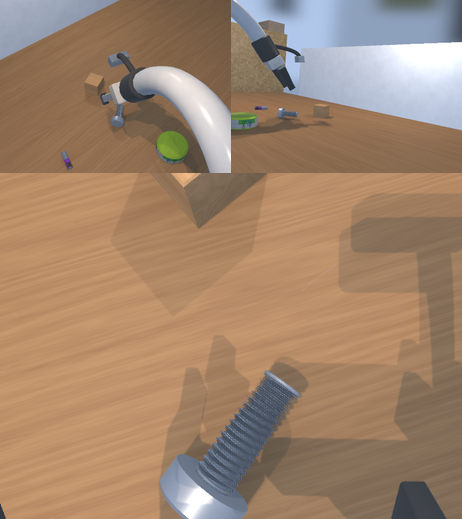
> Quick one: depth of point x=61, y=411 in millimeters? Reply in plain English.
Relative to the camera, point x=61, y=411 sits at a depth of 207 millimeters.
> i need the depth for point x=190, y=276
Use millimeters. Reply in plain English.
Measured from the camera, point x=190, y=276 is 209 millimeters away.
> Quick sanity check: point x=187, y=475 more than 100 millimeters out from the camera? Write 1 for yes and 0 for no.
1
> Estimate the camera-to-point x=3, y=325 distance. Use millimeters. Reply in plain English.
The camera sees point x=3, y=325 at a depth of 213 millimeters.
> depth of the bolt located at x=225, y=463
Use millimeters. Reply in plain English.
The z-distance from the camera to the bolt located at x=225, y=463 is 174 millimeters.
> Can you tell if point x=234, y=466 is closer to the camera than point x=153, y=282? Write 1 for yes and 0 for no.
1
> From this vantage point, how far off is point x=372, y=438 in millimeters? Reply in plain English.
The z-distance from the camera to point x=372, y=438 is 197 millimeters.
